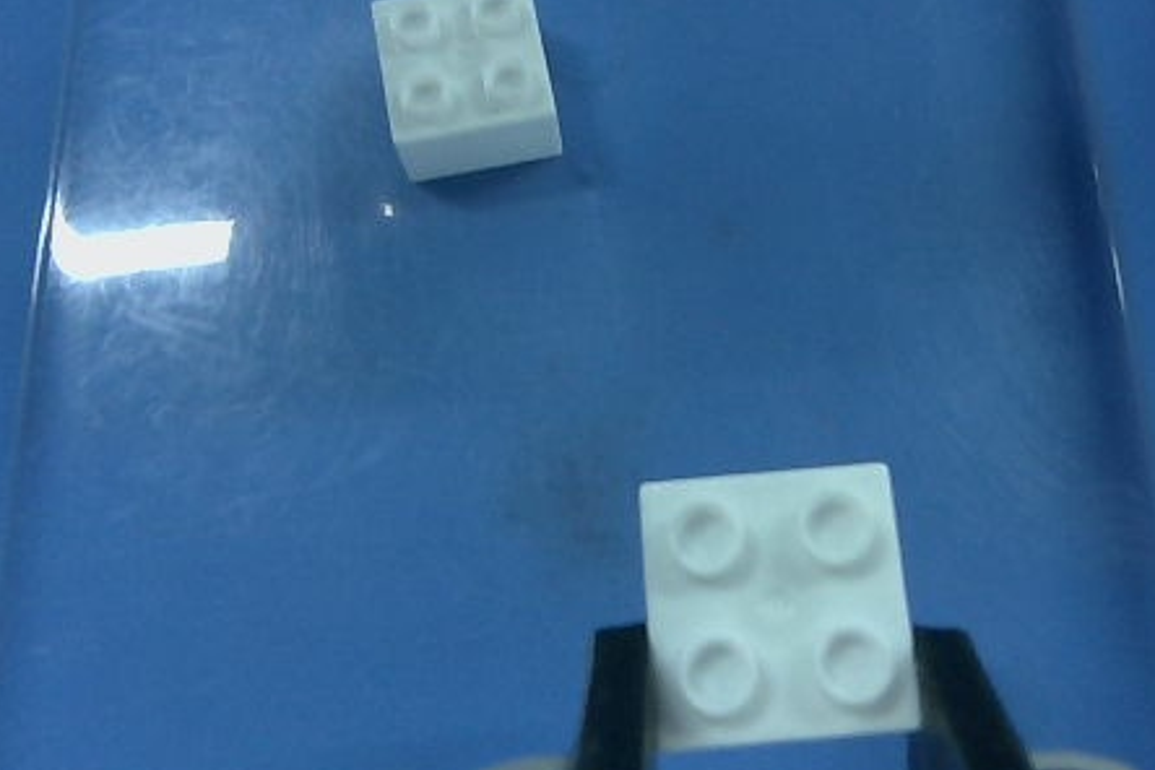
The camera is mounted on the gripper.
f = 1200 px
Can you estimate how wide the block at pixel <776, 591> actually is (cm)?
3.1 centimetres
